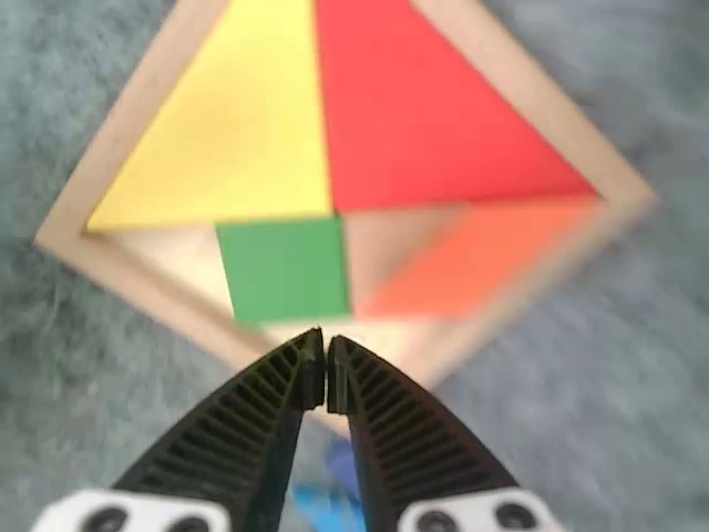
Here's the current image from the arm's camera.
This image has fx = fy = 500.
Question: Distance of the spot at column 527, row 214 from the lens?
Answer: That's 13.4 centimeters.

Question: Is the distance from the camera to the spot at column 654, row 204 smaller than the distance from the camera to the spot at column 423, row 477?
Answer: no

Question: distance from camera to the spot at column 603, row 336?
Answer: Looks like 16.1 centimeters.

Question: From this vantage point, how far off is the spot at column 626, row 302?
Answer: Roughly 15.5 centimeters.

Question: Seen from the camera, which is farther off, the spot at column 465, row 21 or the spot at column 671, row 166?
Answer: The spot at column 671, row 166 is farther.

